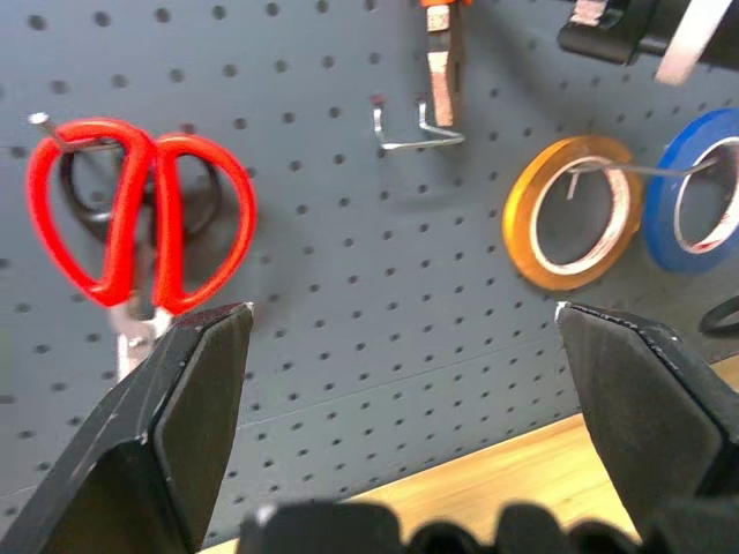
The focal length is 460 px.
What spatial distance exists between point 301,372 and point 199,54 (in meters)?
0.189

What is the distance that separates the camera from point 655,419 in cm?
7.3

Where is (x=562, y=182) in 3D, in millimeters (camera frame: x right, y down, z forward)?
(128, -63, 300)

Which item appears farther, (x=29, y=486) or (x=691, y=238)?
(x=691, y=238)

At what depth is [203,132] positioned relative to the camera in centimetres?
22.4

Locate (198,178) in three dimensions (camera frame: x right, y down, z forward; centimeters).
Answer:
(-8.6, -5.1, 23.0)

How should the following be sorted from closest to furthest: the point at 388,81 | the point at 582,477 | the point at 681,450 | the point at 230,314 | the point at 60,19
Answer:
1. the point at 681,450
2. the point at 230,314
3. the point at 60,19
4. the point at 388,81
5. the point at 582,477

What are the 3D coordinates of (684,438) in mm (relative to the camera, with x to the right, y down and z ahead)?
(47, 24, 67)

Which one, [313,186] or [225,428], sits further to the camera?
[313,186]

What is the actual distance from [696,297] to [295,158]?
1.189 ft

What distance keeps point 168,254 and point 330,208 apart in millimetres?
92

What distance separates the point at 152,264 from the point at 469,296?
198mm

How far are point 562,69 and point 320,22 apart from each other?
14.8 cm

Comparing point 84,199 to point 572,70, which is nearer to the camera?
point 84,199

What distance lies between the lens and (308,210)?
25.6 centimetres

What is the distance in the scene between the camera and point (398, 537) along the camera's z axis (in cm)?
4.7

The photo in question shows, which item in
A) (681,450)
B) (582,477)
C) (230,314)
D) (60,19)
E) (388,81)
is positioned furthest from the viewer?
(582,477)

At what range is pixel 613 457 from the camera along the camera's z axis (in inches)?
3.33

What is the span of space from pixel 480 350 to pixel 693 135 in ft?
0.679

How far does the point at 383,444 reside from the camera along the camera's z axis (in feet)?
1.125

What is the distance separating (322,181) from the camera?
251 mm

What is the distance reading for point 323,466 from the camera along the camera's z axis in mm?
333

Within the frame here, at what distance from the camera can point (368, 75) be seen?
0.237m
